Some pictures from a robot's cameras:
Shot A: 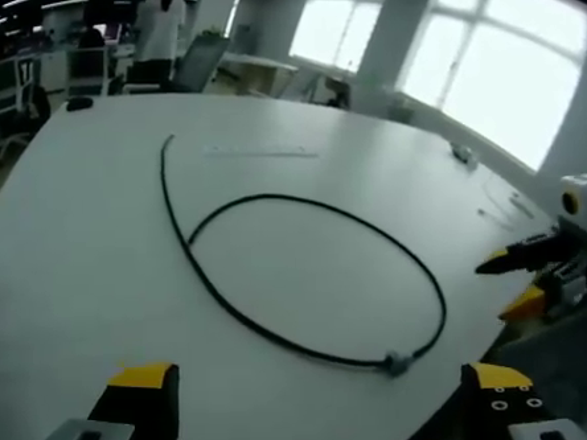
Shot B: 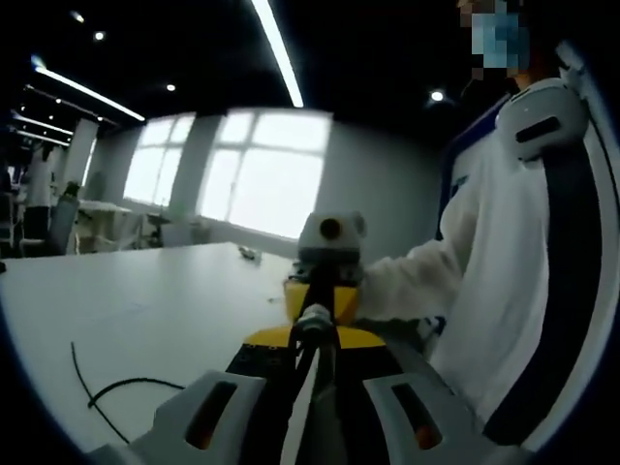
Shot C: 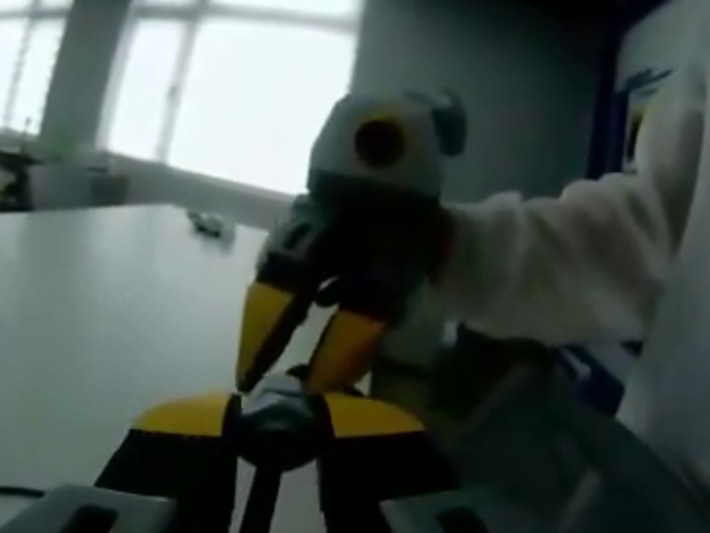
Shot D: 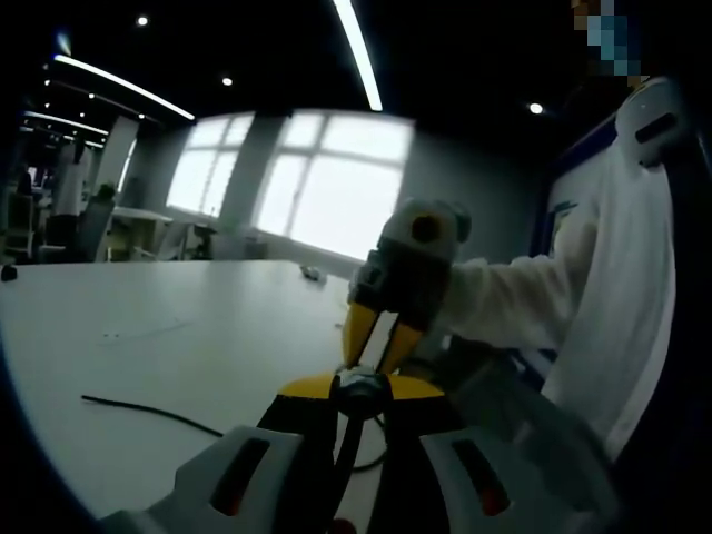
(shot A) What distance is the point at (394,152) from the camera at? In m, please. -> 0.968
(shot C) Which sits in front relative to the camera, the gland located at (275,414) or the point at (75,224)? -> gland located at (275,414)
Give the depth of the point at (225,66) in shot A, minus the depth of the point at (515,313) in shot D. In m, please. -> 4.634
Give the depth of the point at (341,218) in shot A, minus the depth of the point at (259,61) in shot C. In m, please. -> -1.786
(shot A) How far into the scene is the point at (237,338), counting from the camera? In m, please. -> 0.246
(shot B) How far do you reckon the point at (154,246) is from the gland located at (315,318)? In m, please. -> 3.280
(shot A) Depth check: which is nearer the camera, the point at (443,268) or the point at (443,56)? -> point at (443,268)
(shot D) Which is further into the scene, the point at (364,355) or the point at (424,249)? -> point at (364,355)
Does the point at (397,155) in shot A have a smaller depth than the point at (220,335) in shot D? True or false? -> false
